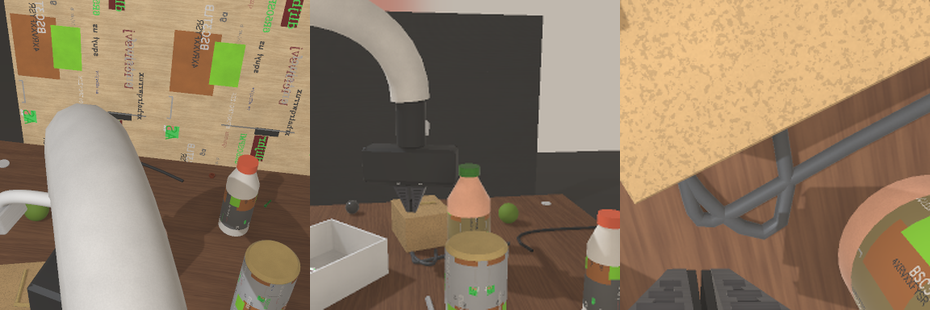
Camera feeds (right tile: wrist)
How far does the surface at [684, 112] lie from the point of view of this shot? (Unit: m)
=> 0.130 m
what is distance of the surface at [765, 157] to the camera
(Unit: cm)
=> 20.5 cm
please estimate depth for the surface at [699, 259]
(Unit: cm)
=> 21.5 cm
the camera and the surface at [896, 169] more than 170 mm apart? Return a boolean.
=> true
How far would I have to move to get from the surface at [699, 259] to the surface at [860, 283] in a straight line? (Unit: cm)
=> 5.9 cm
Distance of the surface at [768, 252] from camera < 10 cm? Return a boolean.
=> false
